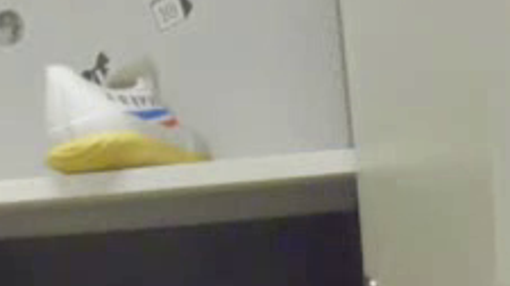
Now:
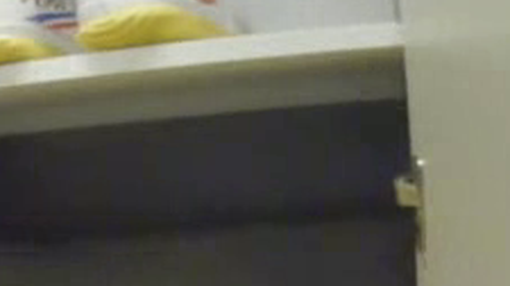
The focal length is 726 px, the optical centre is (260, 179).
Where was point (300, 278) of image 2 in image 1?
out of view
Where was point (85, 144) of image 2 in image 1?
[45, 249]
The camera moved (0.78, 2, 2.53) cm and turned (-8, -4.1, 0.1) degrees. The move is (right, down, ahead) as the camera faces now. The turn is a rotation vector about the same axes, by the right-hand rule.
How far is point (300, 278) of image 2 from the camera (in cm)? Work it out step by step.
In image 1: out of view, so can't triangulate
Depth ~ 54.6 cm
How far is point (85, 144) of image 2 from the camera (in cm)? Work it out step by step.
In image 1: (45, 249)
Lens distortion: too large to triangulate
Depth ~ 71.5 cm
